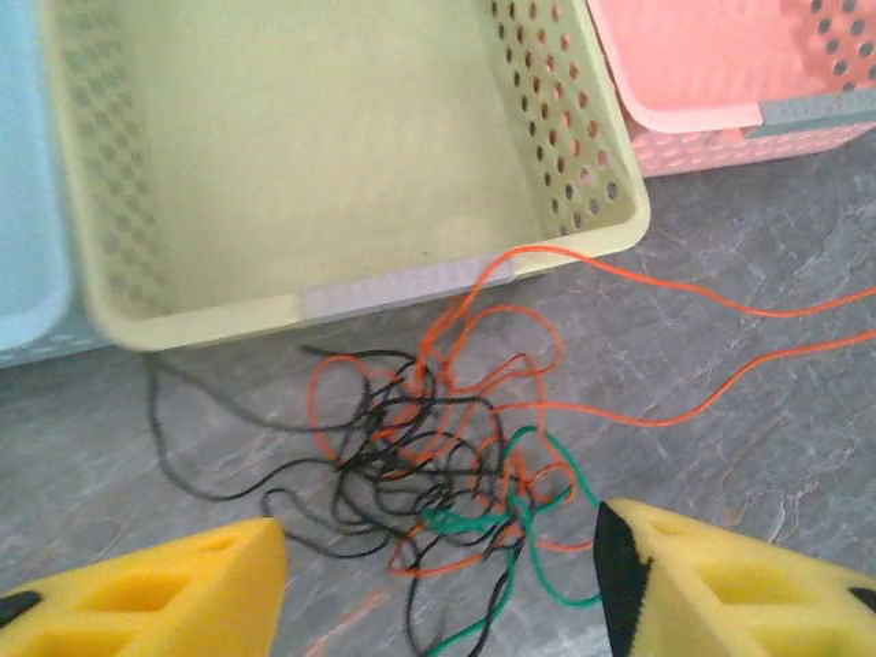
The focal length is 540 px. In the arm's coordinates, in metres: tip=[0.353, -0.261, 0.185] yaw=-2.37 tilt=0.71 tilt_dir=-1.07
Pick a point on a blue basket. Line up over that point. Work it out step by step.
Blue basket: pixel (44, 325)
Going straight down, the gripper lands at: (363, 483)
Offset right in the picture ≈ -0.108 m
Offset up in the picture ≈ 0.053 m
Picture right, in the arm's axes = (cos(yaw), sin(yaw)) = (cos(-2.37), sin(-2.37)) = (-0.717, -0.697)
Picture up, in the arm's axes = (-sin(yaw), cos(yaw)) = (0.697, -0.717)
Move = offset right × picture right + offset up × picture up = -0.108 × (-0.717, -0.697) + 0.053 × (0.697, -0.717) = (0.114, 0.037) m
Goal = tip + move = (0.353, -0.261) + (0.114, 0.037) = (0.467, -0.224) m
Distance to move = √(0.114² + 0.037²) = 0.120 m
Lined up to begin with (within 0.02 m)? 0.120 ≥ 0.02, so no
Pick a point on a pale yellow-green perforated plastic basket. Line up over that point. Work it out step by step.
Pale yellow-green perforated plastic basket: pixel (284, 163)
Going straight down, the gripper lands at: (363, 483)
Offset right in the picture ≈ -0.044 m
Offset up in the picture ≈ 0.160 m
Picture right, in the arm's axes = (cos(yaw), sin(yaw)) = (cos(-2.37), sin(-2.37)) = (-0.717, -0.697)
Picture up, in the arm's axes = (-sin(yaw), cos(yaw)) = (0.697, -0.717)
Move = offset right × picture right + offset up × picture up = -0.044 × (-0.717, -0.697) + 0.160 × (0.697, -0.717) = (0.143, -0.084) m
Goal = tip + move = (0.353, -0.261) + (0.143, -0.084) = (0.496, -0.345) m
Distance to move = √(0.143² + (-0.084)²) = 0.166 m
Lined up to begin with (within 0.02 m)? 0.166 ≥ 0.02, so no
